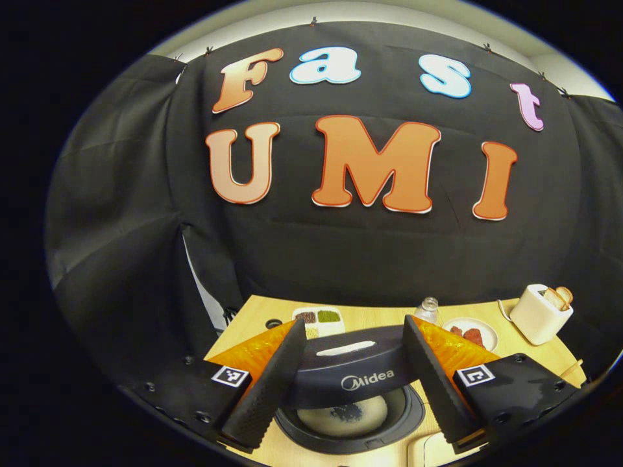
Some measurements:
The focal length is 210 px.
Can you tell how far point (396, 206) is from the camera?
about 0.588 metres

Would you say point (259, 181) sits under 0.5 metres away from the camera?
no

Who's farther from the camera here, point (326, 167) or point (174, 216)?
point (174, 216)

How far from the camera would you say point (526, 271) is?
about 0.518 metres

Compute the norm of the vector from point (259, 181) to point (326, 167).
about 0.236 metres

